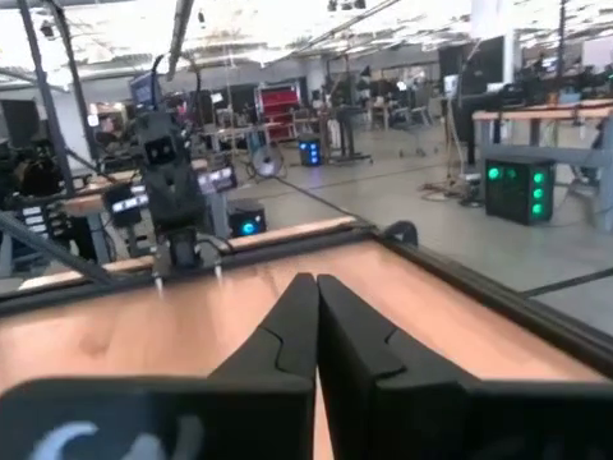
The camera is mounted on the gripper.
How far away from the viewer does the spot at (147, 357) sit? Answer in a sentence.
It's about 0.52 m away.
What's the z-distance of the spot at (531, 87) from the camera? Tell me briefly.
About 3.16 m from the camera.
depth of the spot at (373, 40)
Tell me briefly.
About 5.02 m.
Work out how far the spot at (262, 219) is from the camera's viewpoint. Tell me briefly.
Approximately 2.63 m.
